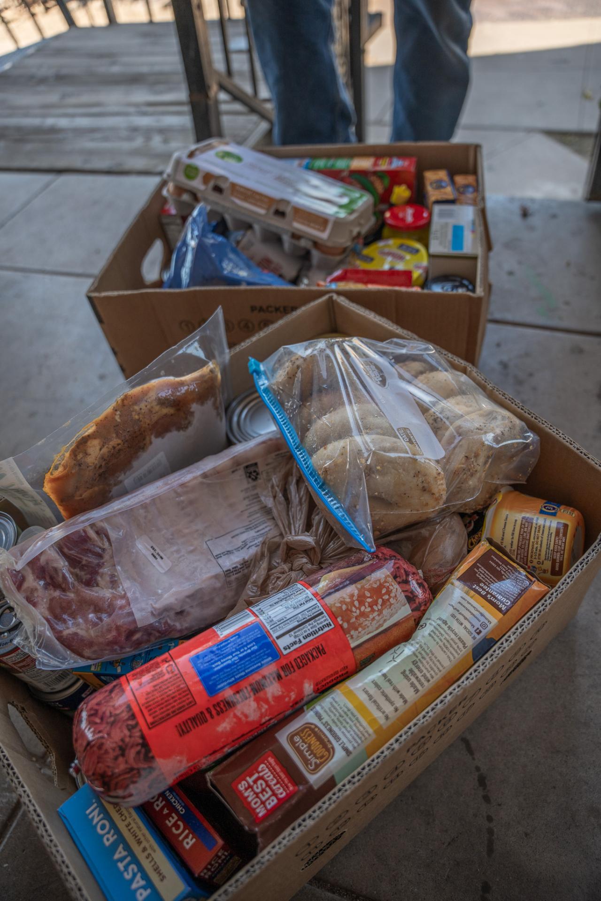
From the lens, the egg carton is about 0.822 metres away.
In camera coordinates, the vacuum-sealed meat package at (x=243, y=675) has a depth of 0.467 metres.
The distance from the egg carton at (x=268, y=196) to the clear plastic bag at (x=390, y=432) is 0.395 metres.
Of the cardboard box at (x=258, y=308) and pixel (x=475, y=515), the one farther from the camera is the cardboard box at (x=258, y=308).
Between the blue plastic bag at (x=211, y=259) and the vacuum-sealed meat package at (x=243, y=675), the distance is 0.455 metres.
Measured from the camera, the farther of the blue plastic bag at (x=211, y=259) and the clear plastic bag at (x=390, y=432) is the blue plastic bag.
